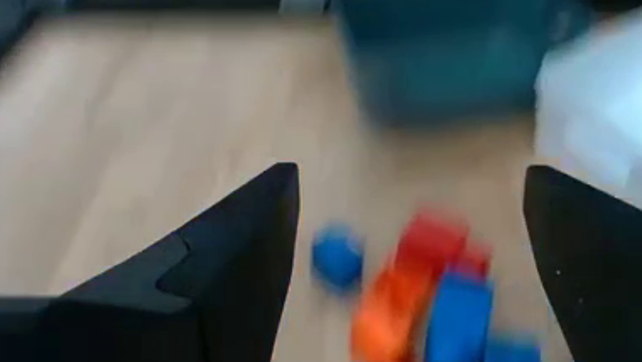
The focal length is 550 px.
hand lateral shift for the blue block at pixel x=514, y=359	Right 7 cm.
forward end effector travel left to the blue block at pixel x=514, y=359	14 cm.
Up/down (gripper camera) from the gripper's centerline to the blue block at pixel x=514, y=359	Down.
